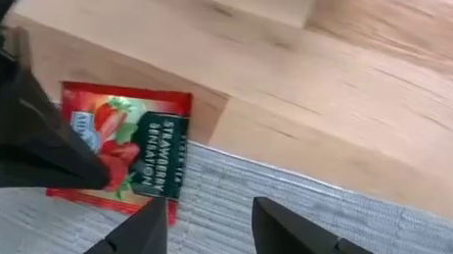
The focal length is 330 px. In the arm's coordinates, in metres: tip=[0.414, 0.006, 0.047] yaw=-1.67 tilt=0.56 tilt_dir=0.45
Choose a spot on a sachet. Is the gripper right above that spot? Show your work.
Sachet: pixel (142, 147)
Spot straight below the gripper: (236, 202)
Gap right in the picture ≈ -0.050 m
Gap up in the picture ≈ 0.029 m
Picture right, in the arm's axes = (cos(yaw), sin(yaw)) = (cos(-1.67), sin(-1.67)) = (-0.099, -0.995)
Picture up, in the arm's axes = (-sin(yaw), cos(yaw)) = (0.995, -0.099)
Move = gap right × picture right + gap up × picture up = -0.050 × (-0.099, -0.995) + 0.029 × (0.995, -0.099) = (0.034, 0.047) m
Target = tip + move = (0.414, 0.006) + (0.034, 0.047) = (0.448, 0.053) m
Length of the move = √(0.034² + 0.047²) = 0.058 m
Lined up (within 0.02 m)? 0.058 ≥ 0.02, so no
